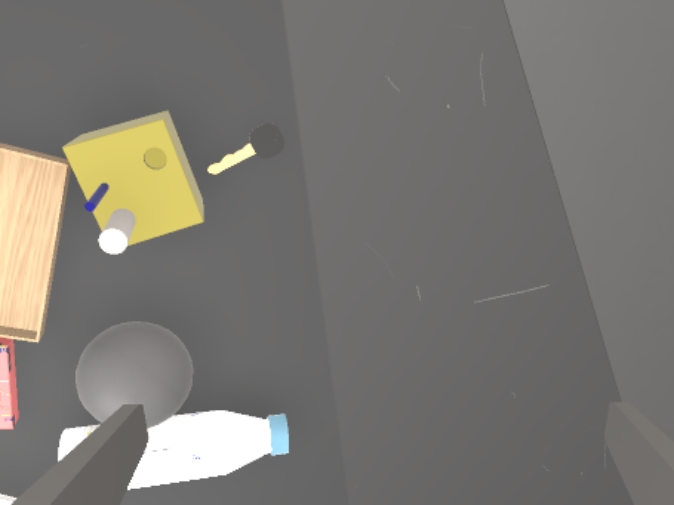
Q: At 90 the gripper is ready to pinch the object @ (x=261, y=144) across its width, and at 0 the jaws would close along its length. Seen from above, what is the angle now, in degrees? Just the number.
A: 25
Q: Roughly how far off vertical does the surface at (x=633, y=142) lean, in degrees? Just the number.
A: 90
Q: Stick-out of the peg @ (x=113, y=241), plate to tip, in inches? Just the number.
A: 2
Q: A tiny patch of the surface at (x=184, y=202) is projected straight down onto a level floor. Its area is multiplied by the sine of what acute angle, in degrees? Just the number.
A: 89
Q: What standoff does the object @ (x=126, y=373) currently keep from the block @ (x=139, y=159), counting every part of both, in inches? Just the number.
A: 2
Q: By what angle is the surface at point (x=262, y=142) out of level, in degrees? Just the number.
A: 0
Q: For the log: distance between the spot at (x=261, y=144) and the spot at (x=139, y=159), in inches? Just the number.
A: 4
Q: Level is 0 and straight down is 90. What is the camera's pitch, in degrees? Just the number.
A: 69
